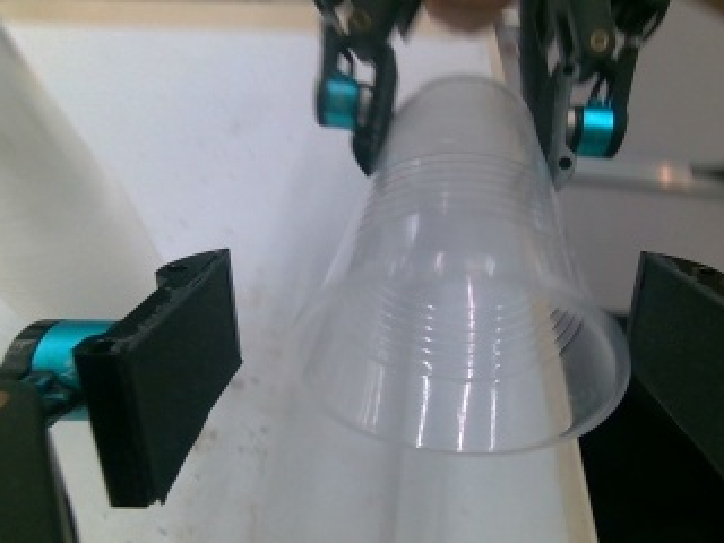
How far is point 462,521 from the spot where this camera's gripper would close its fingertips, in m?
0.15

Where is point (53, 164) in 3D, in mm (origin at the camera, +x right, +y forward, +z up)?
(-120, 197, 42)

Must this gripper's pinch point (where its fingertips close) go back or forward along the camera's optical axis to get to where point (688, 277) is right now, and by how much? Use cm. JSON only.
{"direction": "back", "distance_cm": 2.9}

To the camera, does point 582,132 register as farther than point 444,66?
No

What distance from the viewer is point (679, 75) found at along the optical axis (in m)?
1.18

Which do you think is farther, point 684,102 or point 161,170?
point 684,102

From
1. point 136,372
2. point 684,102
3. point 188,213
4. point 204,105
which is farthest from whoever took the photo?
point 684,102

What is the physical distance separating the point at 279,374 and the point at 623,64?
21.0 centimetres

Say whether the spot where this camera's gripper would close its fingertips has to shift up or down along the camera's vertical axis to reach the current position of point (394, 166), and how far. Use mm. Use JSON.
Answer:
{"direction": "up", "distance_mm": 36}

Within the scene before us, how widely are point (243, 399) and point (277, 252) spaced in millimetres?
101

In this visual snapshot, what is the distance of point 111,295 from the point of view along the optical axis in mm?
239

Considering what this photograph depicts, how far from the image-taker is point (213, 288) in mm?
95

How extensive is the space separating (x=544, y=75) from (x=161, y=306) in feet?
0.45

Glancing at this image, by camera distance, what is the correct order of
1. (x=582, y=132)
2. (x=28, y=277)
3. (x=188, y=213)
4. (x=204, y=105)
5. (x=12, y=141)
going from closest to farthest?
1. (x=582, y=132)
2. (x=12, y=141)
3. (x=28, y=277)
4. (x=188, y=213)
5. (x=204, y=105)

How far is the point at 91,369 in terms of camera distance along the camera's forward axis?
2.70 inches

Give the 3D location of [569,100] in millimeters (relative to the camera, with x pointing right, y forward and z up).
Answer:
(60, 140, 50)

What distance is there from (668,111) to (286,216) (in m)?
1.19

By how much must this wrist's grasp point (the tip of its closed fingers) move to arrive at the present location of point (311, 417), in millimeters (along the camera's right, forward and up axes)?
(-41, 138, -67)

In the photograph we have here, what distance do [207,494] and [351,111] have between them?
183mm

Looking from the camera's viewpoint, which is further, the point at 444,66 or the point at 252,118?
the point at 444,66

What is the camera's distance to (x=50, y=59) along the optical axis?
488mm

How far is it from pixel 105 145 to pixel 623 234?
975mm

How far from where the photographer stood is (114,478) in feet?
0.24

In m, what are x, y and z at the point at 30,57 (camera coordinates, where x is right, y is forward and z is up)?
(-0.321, 0.491, 0.208)

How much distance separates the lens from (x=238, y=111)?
0.42 meters

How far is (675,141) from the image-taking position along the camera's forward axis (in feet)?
3.67

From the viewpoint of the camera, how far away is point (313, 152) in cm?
38.4
